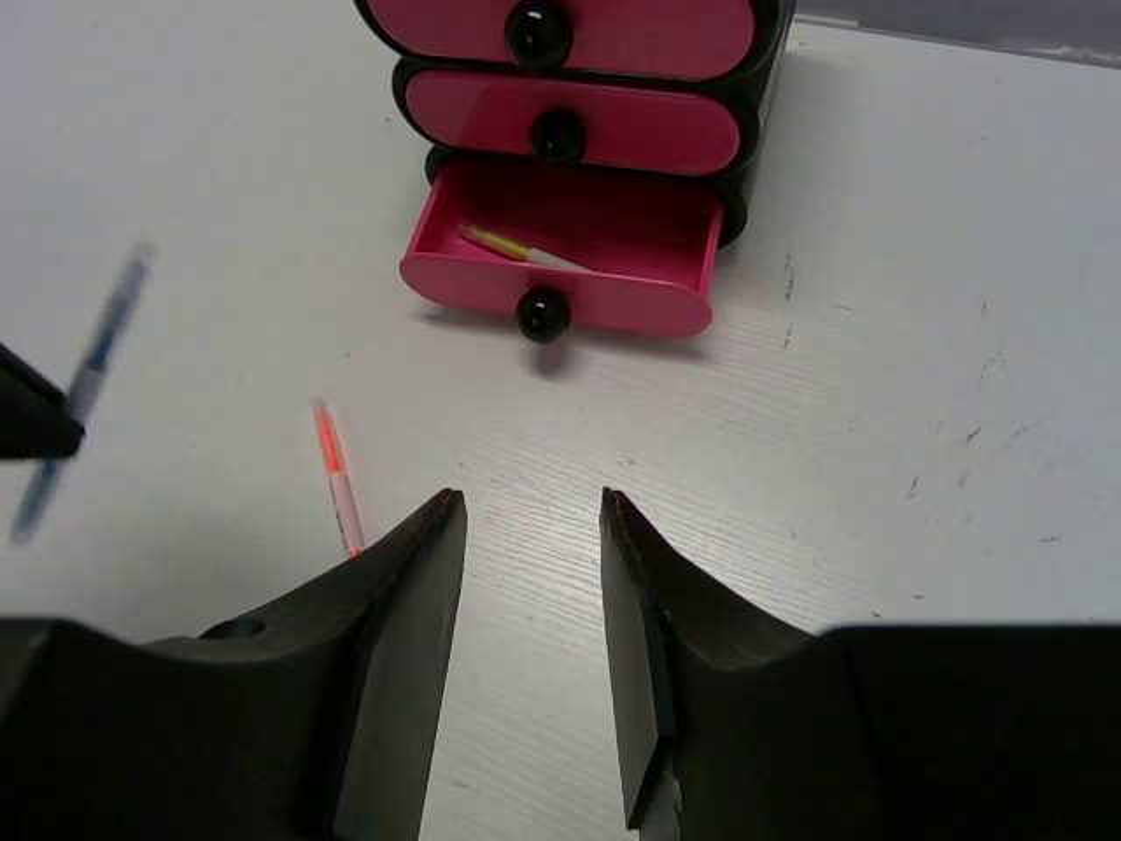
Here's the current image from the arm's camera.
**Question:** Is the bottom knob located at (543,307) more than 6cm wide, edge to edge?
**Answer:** No

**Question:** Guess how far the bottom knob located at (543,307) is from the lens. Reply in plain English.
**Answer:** Its depth is about 37cm.

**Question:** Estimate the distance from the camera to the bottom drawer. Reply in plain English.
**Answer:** It's 42cm away.

